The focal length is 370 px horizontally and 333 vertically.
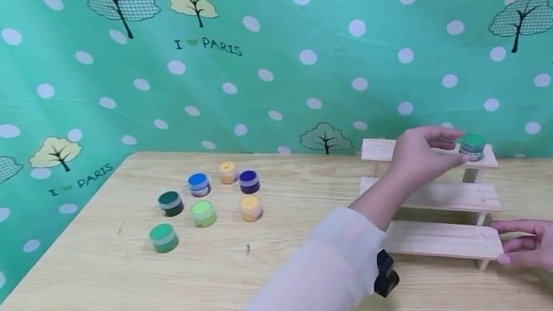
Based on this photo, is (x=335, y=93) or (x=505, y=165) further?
(x=505, y=165)

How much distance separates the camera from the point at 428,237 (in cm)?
50.0

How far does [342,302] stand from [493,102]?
45.7 cm

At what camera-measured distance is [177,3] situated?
22.20 inches

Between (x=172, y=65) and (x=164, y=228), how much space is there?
0.284 metres

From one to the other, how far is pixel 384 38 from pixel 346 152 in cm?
27.8

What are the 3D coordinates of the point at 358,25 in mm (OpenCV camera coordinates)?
(119, -212, 511)

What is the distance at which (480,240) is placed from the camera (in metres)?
0.490

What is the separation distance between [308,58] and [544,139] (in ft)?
1.529

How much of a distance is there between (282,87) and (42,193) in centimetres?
47.1

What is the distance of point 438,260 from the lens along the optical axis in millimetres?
516

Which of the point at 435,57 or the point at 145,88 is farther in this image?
the point at 145,88

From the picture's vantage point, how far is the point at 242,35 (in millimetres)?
558

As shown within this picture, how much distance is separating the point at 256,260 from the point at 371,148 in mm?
248

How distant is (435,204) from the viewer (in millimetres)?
496

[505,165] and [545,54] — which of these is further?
[505,165]

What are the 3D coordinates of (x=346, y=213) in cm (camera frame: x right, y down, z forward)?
(7.3, 6.7, 38.8)

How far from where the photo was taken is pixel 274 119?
685mm

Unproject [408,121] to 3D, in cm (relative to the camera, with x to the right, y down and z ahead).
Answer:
(22.8, -6.3, 60.6)

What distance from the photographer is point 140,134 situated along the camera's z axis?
2.569ft

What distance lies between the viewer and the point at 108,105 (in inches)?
28.52
